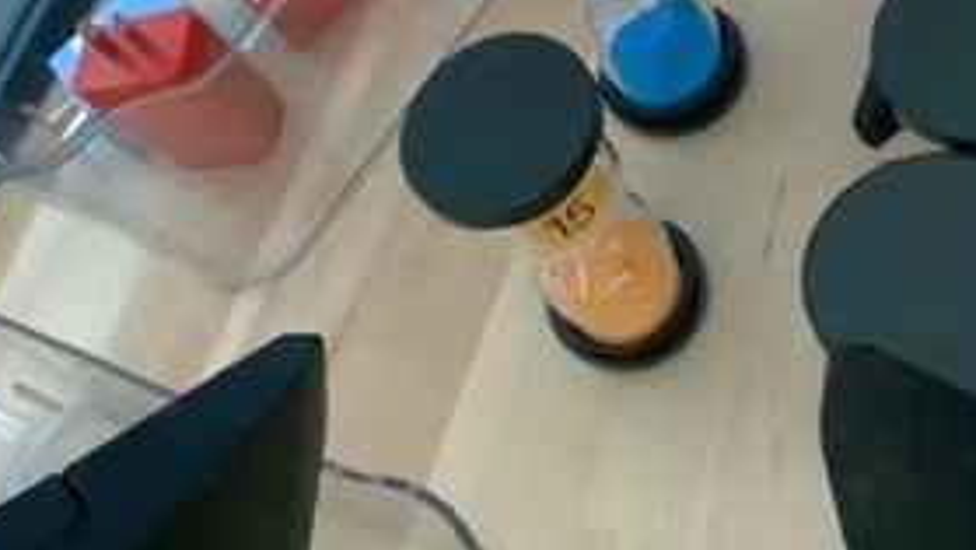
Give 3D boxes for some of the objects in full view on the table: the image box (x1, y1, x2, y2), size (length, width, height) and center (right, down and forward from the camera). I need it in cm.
orange sand timer: [399, 35, 707, 368]; [4.4, 4.2, 9.9]; [2.2, -1.2, 28.6] cm

